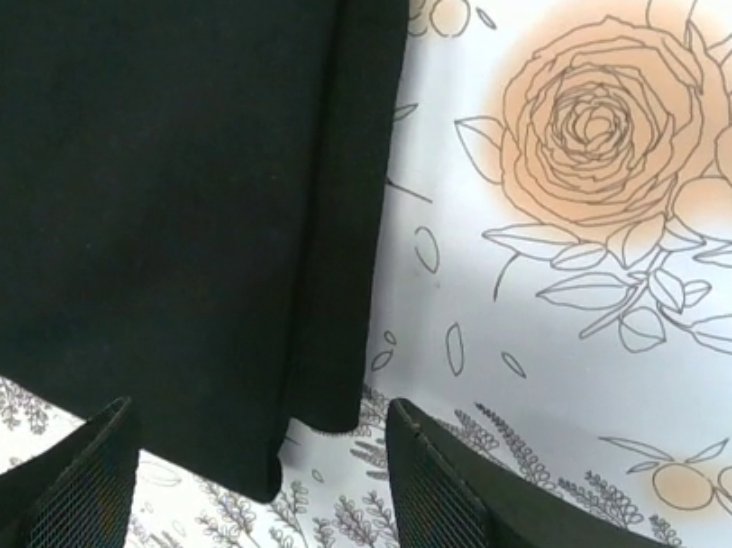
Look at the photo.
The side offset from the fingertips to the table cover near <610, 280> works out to 7.1 centimetres to the right.
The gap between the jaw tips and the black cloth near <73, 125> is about 8.8 centimetres.
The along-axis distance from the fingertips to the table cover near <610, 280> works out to 1.8 centimetres.
